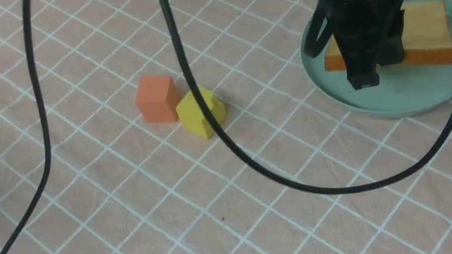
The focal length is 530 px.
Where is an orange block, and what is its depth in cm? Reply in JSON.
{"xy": [158, 98], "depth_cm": 55.8}
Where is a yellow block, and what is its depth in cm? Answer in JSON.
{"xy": [192, 119], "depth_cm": 54.8}
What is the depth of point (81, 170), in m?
0.573
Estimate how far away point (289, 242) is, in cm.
49.1
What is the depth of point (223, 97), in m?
0.590
